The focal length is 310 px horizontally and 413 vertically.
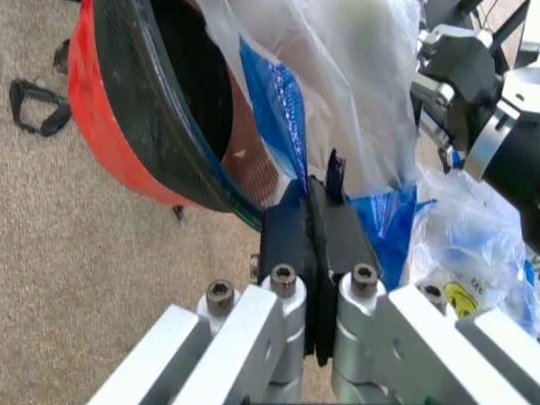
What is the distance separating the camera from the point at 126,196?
435 millimetres

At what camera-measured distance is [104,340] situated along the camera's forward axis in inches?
14.66

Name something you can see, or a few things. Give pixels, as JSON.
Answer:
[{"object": "blue handle", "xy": [387, 224]}]

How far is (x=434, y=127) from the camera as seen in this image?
0.781ft

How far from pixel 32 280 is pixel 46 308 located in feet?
0.094

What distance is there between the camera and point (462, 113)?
0.653 feet

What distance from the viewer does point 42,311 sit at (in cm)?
35.0

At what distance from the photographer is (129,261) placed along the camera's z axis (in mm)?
415

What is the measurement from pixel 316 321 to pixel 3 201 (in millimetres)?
414

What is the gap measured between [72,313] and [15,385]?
0.068m

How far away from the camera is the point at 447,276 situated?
666 mm

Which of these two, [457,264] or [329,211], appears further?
[457,264]

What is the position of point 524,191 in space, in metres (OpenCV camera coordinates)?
(0.159, -0.005, 0.189)

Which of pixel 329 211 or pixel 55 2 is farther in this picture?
pixel 55 2

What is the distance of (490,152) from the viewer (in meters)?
0.196

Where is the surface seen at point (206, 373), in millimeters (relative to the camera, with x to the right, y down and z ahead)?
(-12, 25, 62)

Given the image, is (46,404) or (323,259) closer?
(323,259)

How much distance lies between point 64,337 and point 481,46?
1.441 feet
